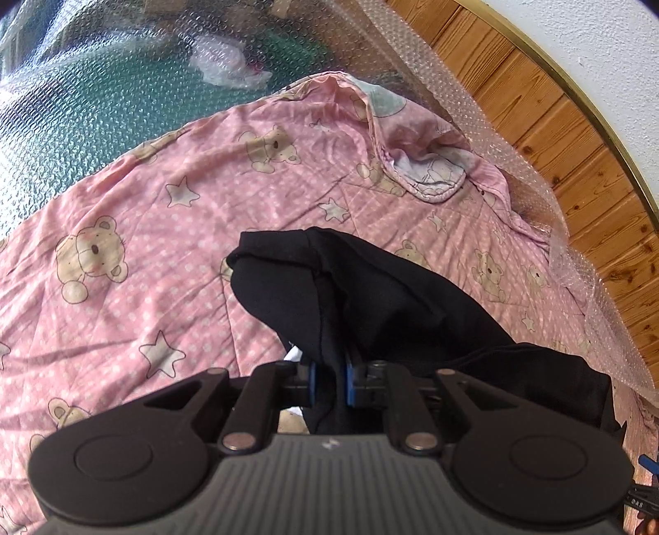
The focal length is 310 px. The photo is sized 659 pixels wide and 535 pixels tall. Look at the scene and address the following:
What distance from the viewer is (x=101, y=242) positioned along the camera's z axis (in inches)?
6.40

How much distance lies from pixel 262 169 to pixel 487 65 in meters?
0.325

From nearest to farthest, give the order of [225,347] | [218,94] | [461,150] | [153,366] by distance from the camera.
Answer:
[153,366]
[225,347]
[218,94]
[461,150]

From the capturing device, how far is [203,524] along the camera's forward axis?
1.37 inches

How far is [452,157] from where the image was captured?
14.73 inches

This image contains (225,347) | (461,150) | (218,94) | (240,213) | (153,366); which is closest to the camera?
(153,366)

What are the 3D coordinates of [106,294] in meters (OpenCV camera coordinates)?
(-0.139, 0.009, 0.154)

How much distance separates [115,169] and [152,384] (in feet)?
0.541

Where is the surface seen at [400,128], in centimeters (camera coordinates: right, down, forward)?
(7.3, -16.1, 29.1)

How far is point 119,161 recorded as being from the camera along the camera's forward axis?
189mm

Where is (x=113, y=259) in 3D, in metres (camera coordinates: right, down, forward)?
(-0.143, -0.014, 0.164)

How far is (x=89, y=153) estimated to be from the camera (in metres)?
0.190

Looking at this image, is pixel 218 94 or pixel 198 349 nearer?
pixel 198 349

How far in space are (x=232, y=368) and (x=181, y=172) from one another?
6.01 inches

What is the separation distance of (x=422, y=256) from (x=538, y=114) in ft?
0.909

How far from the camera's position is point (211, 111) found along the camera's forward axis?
0.876 feet

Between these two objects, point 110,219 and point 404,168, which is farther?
point 404,168

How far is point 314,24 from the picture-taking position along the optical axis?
29.1cm

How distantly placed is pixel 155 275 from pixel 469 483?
19.4 cm

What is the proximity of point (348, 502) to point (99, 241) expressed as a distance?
8.19 inches

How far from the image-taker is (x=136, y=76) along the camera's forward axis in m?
0.234

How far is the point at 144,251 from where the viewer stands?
0.580 feet

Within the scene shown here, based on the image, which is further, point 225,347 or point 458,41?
point 458,41
